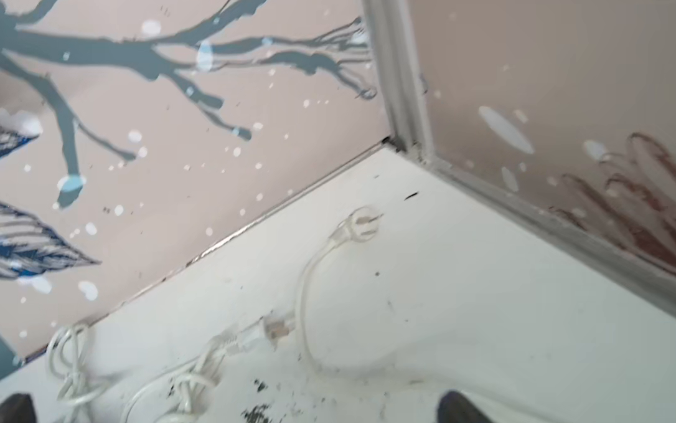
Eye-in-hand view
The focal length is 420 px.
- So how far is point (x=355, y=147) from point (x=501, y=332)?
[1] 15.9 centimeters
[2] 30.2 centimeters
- 2
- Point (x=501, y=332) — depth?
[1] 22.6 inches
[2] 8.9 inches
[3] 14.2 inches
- 3
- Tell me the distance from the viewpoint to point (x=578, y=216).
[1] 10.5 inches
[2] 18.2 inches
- 2
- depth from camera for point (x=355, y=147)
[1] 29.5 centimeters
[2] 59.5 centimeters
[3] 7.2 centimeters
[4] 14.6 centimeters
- 2
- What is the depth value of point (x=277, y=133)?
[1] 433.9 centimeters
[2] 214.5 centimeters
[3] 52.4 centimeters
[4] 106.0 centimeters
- 3
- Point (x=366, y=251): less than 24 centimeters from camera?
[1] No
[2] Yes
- 1
